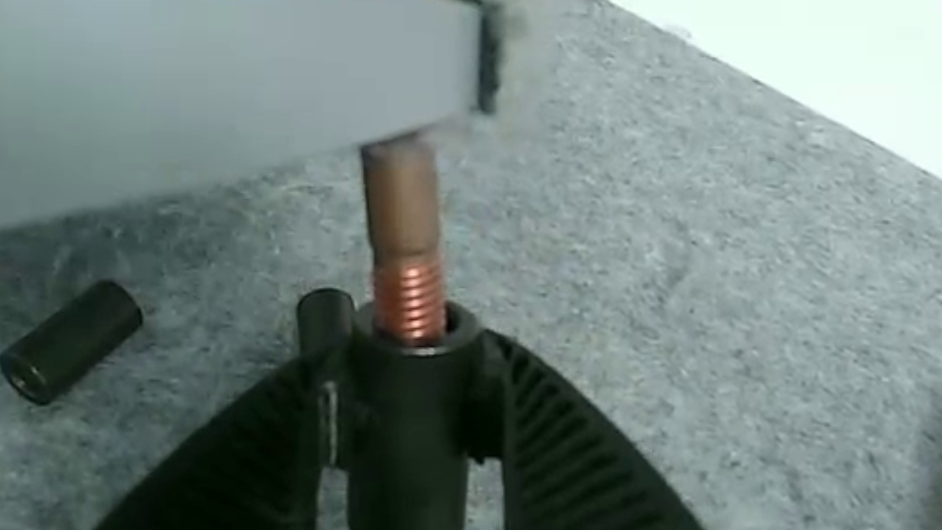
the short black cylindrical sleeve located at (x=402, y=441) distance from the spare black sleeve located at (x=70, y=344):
15 centimeters
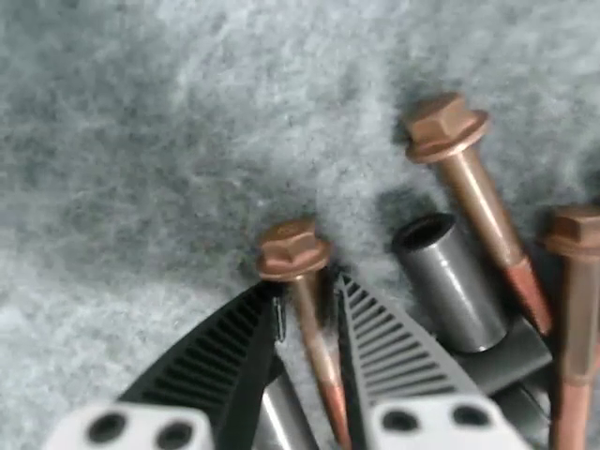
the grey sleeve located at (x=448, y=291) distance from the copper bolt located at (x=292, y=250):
4 centimeters
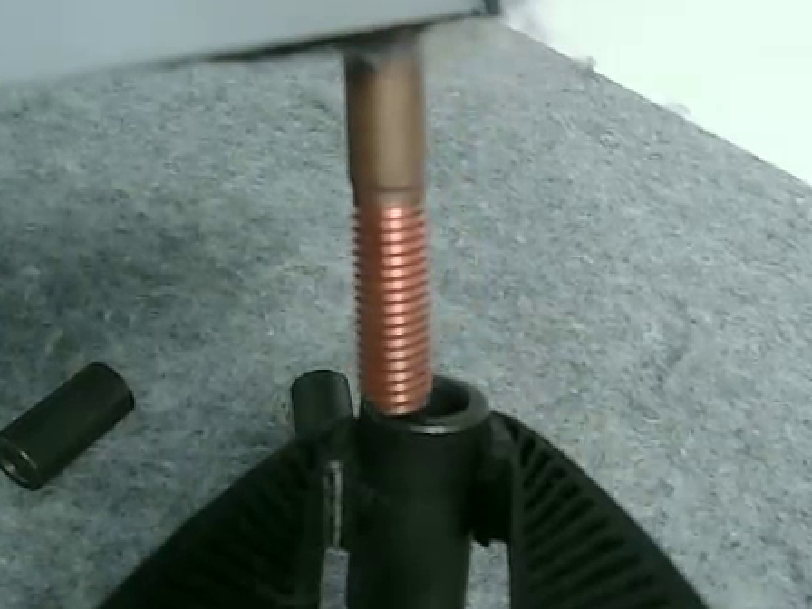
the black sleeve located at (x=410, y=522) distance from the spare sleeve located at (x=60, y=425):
14 centimeters
